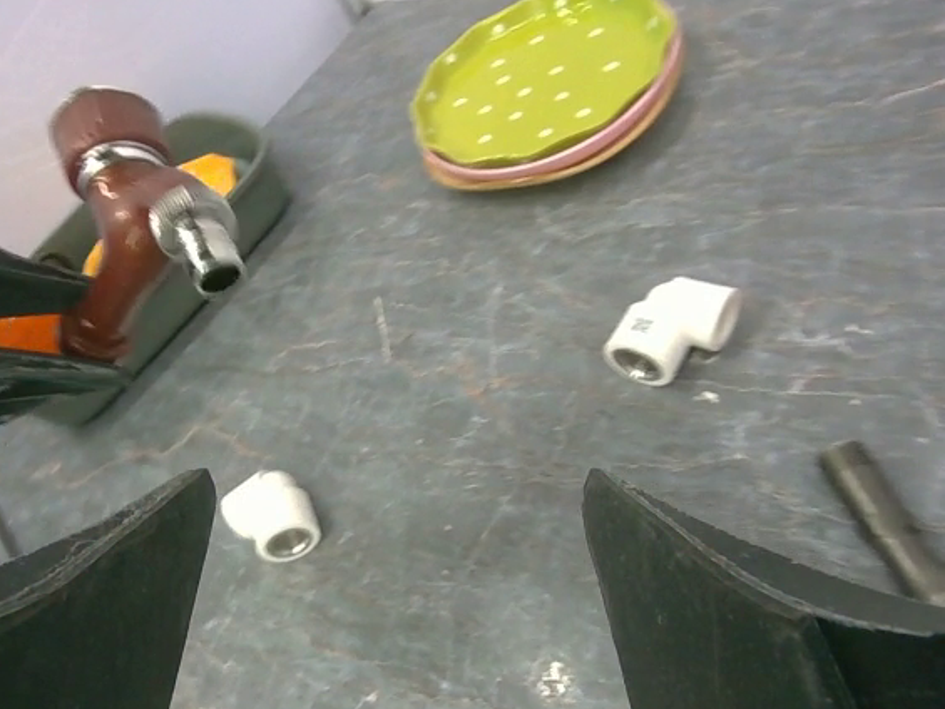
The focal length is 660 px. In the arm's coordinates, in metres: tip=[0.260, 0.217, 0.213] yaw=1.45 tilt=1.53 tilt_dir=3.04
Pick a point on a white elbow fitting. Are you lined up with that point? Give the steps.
White elbow fitting: pixel (674, 326)
Spot straight below the gripper: (595, 684)
Gap right in the picture ≈ 0.077 m
Gap up in the picture ≈ 0.153 m
Picture right, in the arm's axes = (cos(yaw), sin(yaw)) = (cos(1.45), sin(1.45)) = (0.121, 0.993)
Picture up, in the arm's axes = (-sin(yaw), cos(yaw)) = (-0.993, 0.121)
Move = gap right · picture right + gap up · picture up = 0.077 · (0.121, 0.993) + 0.153 · (-0.993, 0.121) = (-0.143, 0.095) m
Target = tip + move = (0.260, 0.217) + (-0.143, 0.095) = (0.117, 0.312) m
Length of the move = √((-0.143)² + 0.095²) = 0.172 m
Lined up (within 0.02 m)? 0.172 ≥ 0.02, so no
